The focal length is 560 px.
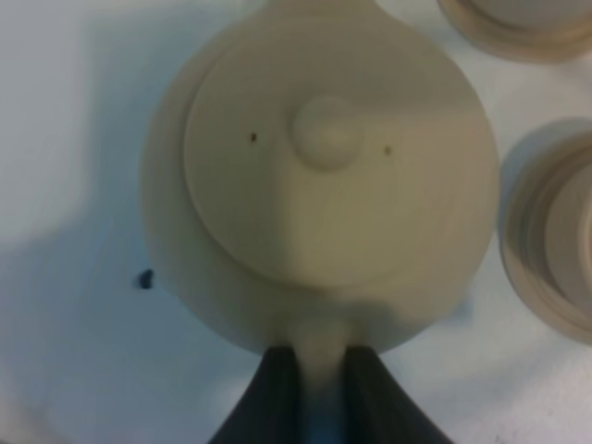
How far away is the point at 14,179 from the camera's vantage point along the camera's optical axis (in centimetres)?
18.7

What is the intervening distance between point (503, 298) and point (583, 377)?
3.2 cm

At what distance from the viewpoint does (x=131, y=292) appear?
18.2 centimetres

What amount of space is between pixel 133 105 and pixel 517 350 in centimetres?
14.1

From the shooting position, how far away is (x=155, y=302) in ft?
0.591

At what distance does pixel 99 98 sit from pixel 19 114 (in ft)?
0.093

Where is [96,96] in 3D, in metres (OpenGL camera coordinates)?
(-0.064, 0.039, -0.183)

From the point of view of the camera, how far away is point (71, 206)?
184mm

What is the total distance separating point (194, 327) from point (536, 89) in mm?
132

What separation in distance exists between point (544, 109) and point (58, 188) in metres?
0.157

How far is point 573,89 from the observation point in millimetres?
178

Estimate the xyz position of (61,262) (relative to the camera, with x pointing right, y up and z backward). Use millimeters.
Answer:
(-77, -14, -186)

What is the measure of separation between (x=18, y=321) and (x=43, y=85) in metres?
0.079

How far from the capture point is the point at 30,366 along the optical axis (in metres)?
0.187

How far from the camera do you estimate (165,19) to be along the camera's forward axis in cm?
18.4

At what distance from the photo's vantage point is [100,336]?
183 mm

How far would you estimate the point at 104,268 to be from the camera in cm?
18.3

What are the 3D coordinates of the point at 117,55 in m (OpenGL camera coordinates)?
(-0.057, 0.053, -0.184)
